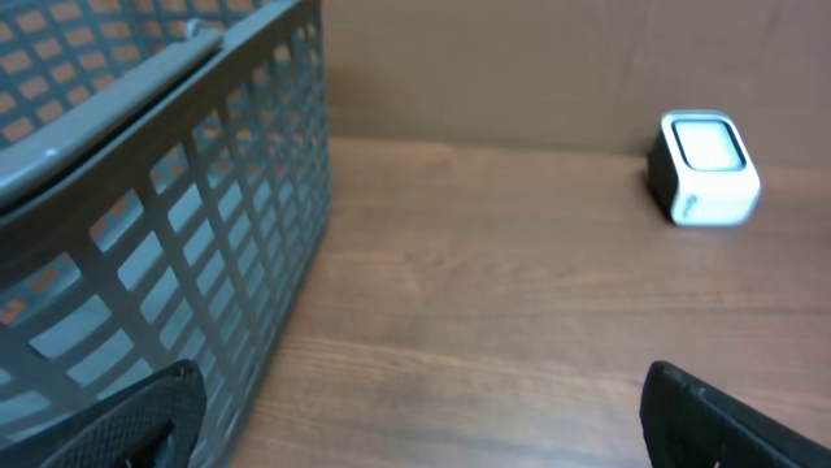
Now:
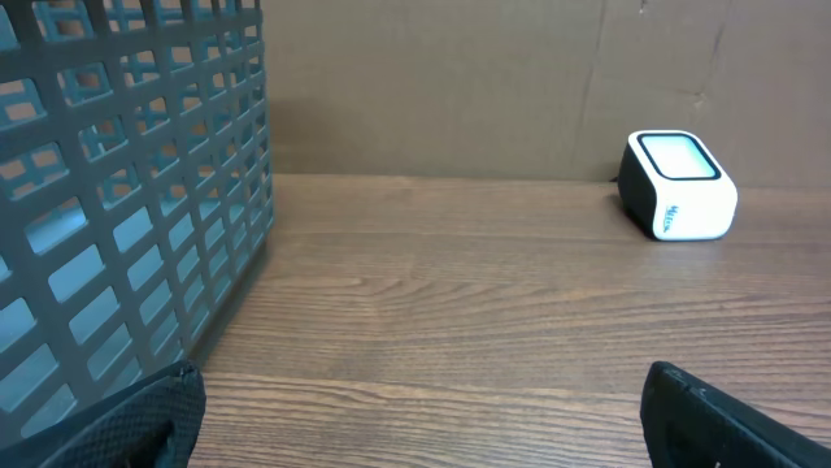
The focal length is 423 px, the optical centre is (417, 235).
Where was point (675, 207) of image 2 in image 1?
[696, 197]
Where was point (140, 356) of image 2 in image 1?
[253, 340]
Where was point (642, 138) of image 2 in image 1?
[675, 124]
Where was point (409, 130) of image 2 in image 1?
[450, 100]
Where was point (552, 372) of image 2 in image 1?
[562, 350]
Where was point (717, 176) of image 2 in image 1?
[742, 166]
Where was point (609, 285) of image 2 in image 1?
[623, 270]
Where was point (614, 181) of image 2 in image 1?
[646, 156]
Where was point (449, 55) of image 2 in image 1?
[493, 29]
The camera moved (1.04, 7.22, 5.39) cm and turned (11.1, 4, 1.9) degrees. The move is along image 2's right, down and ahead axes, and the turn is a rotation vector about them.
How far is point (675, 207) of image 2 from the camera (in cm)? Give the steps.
Same point in image 1: (696, 197)
Lens distortion: small
Without the rotation = (696, 197) rotated by (-11.1, -4, -1.9) degrees = (655, 271)
Parallax in y = 271 - 207 = 64 px
Pixels from centre = 271 - 235 = 36 px
Depth = (focal length · move down - pixels from centre · move ahead) / parallax = (423 · 7.22 - 36 · 5.39) / 64 = (3054.06 - 194.04) / 64 = 2860.02 / 64 = 44.7 cm
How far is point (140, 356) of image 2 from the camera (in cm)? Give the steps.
Same point in image 1: (253, 340)
Lens distortion: small
Without the rotation = (253, 340) rotated by (-11.1, -4, -1.9) degrees = (210, 444)
Parallax in y = 444 - 356 = 88 px
Pixels from centre = 444 - 235 = 209 px
Depth = (focal length · move down - pixels from centre · move ahead) / parallax = (423 · 7.22 - 209 · 5.39) / 88 = (3054.06 - 1126.51) / 88 = 1927.55 / 88 = 21.9 cm
